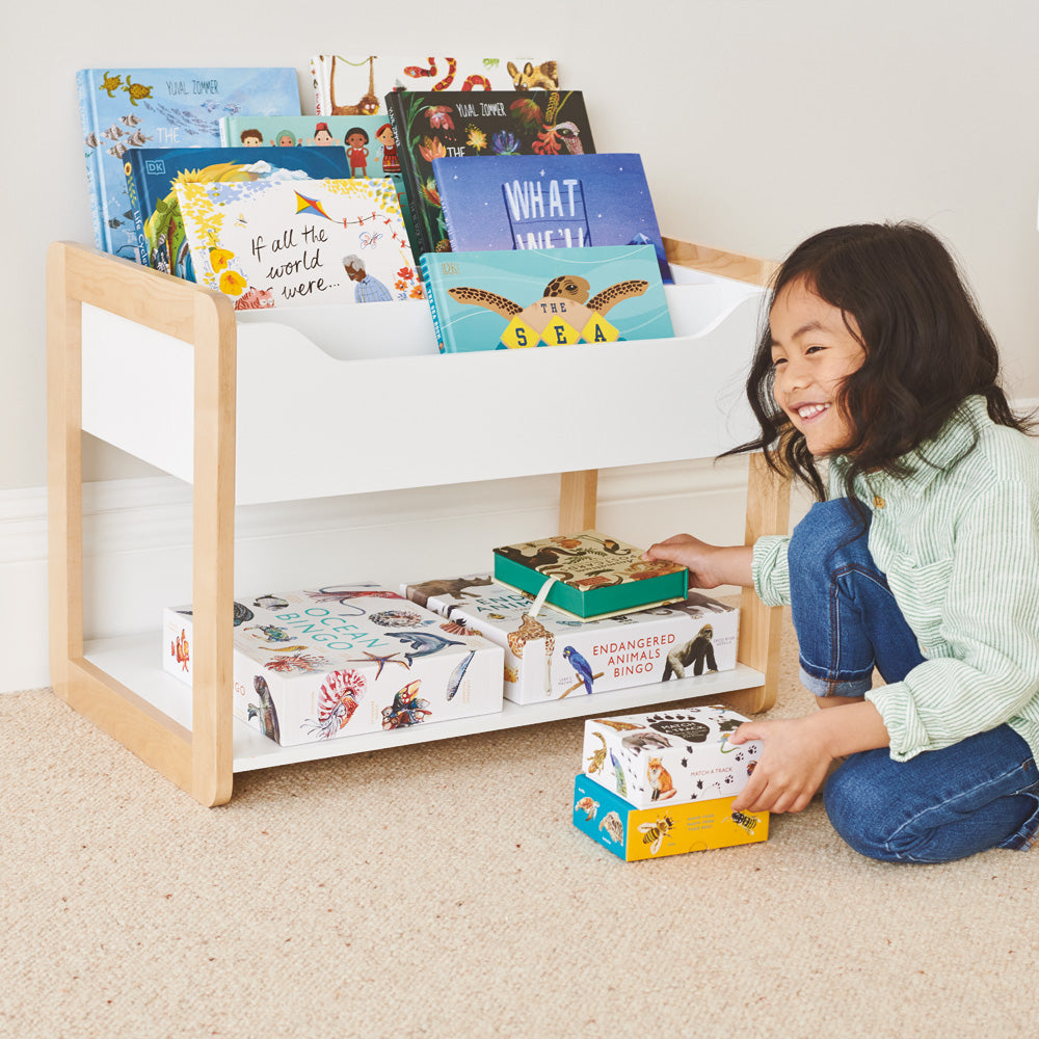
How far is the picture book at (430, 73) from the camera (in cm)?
355.0
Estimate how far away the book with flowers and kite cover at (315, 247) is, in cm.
331.1
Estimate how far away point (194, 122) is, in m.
3.406
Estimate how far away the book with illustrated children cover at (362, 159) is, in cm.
346.2
